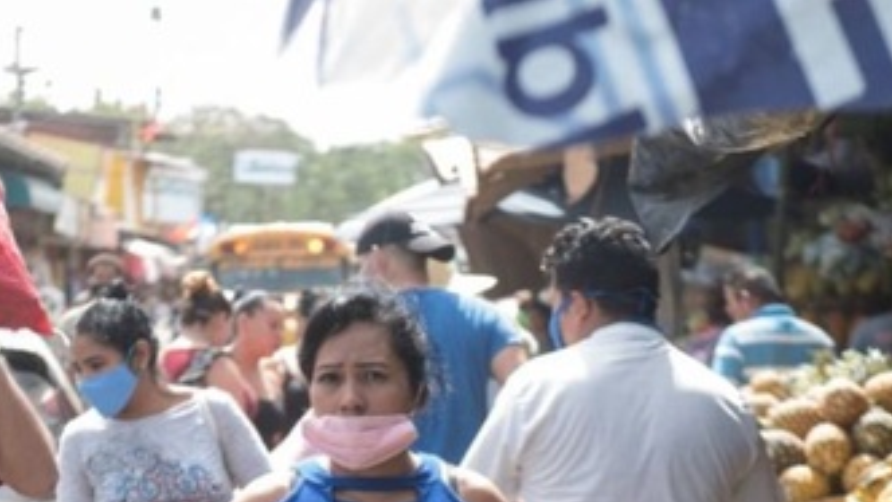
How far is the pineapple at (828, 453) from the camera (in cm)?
862.5
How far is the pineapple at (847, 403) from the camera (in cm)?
883.6
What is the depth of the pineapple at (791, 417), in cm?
889.8
